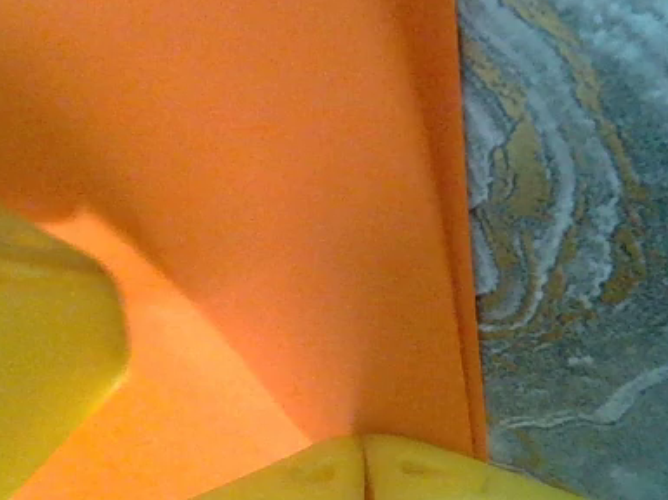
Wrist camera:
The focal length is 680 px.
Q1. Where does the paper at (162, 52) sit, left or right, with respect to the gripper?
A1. left

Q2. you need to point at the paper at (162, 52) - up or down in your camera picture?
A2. up

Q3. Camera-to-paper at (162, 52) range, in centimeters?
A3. 8.3

